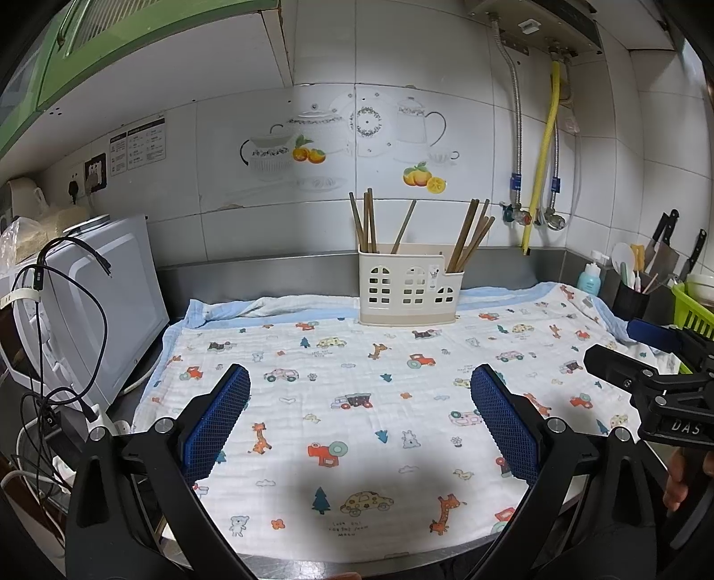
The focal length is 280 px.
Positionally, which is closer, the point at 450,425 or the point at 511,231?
the point at 450,425

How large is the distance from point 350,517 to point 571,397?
14.05 inches

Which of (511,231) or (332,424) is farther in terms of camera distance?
(511,231)

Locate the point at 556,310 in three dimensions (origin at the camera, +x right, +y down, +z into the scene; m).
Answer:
(0.483, 0.053, 0.552)

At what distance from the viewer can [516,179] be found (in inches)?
21.22

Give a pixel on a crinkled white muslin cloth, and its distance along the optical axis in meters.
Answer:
[357,401], 0.347 meters

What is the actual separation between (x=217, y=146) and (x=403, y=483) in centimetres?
62.9

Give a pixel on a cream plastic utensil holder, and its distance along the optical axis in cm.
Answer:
(408, 288), 48.7 cm

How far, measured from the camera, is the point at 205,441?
0.065 metres

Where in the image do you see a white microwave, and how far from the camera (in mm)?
(128, 297), 348 mm

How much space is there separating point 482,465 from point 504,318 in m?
0.363

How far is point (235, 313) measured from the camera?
0.534 meters

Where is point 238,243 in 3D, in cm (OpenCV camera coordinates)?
(-25.8, -9.6, 53.9)

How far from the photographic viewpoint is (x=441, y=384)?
37.2 cm

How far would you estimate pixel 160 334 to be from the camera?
46.6 centimetres

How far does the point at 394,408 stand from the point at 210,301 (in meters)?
0.451

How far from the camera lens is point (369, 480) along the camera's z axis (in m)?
0.237

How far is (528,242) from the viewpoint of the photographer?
0.631 m

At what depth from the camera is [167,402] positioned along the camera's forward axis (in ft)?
0.999

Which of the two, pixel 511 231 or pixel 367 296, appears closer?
pixel 367 296
